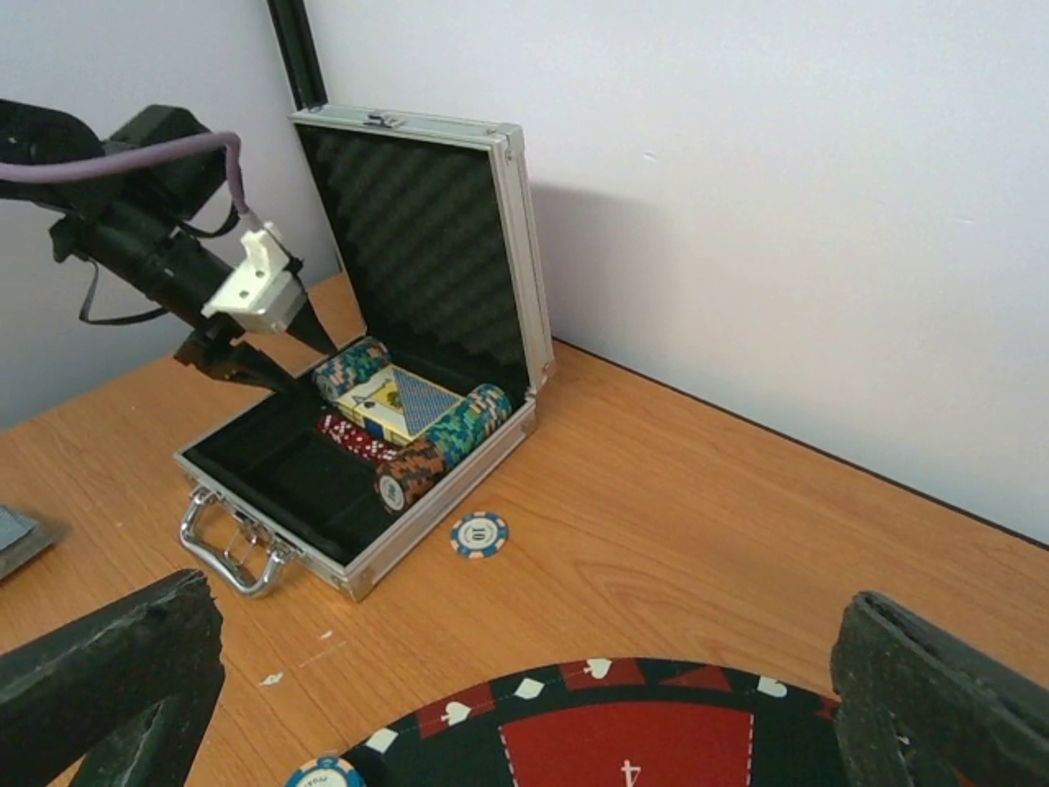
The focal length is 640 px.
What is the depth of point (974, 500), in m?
0.447
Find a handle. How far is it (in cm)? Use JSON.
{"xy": [202, 499], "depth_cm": 47.1}
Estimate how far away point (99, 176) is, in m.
0.398
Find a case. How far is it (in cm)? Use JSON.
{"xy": [423, 192], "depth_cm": 46.6}
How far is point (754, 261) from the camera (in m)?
0.472
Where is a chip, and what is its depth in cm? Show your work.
Location: (479, 533)
Edge pixels: (451, 535), (507, 535)
Size in the image = 507 - 451 = 56 px
Physical size ≈ 3.9 cm
Depth = focal length · physical size / size in the image = 640 · 3.9 / 56 = 44.6 cm
